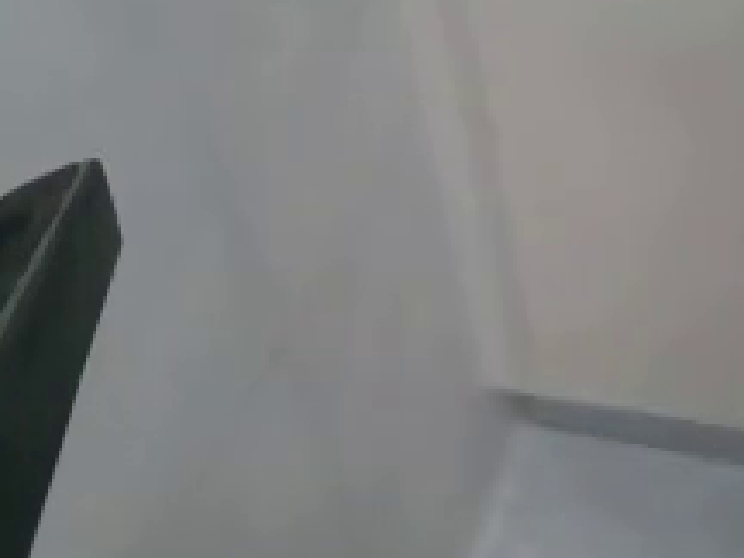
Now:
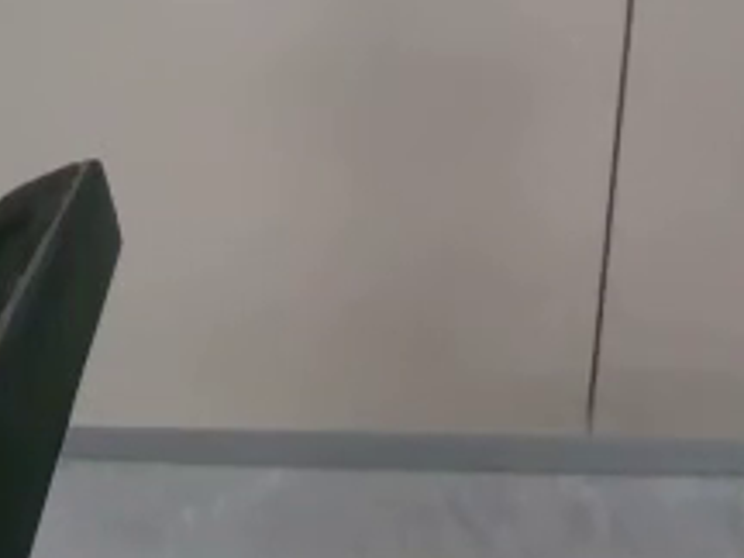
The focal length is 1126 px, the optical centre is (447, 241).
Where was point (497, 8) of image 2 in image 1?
out of view
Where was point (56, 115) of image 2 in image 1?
[628, 128]
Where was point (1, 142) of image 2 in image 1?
[574, 148]
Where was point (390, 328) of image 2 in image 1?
out of view
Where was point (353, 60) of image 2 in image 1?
out of view
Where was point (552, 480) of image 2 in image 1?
out of view
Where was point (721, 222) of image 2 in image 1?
out of view
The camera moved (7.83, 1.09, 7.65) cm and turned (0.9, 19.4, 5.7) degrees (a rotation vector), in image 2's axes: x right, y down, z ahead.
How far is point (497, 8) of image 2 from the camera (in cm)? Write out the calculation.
Same point in image 1: out of view, so can't triangulate
Depth ≈ 53.5 cm
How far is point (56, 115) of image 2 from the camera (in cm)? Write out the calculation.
Same point in image 1: (628, 128)
Lens distortion: small
Corrected for the turn = (628, 128) rotated by (-0.9, -19.4, -5.7) degrees = (232, 147)
Disparity in x = 232 - 56 = 176 px
Pixels from centre = 232 - 447 = -215 px
Depth = (focal length × move right - pixels from centre × move ahead) / disparity = (1126 × 7.83 - (-215) × 7.65) / 176 = (8816.58 - (-1644.75)) / 176 = 10461.33 / 176 = 59.4 cm
